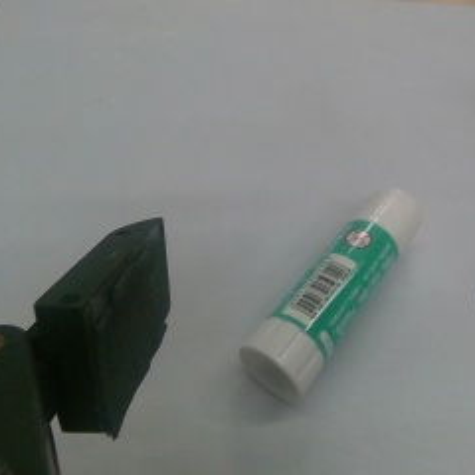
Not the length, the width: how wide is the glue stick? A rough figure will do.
22 millimetres
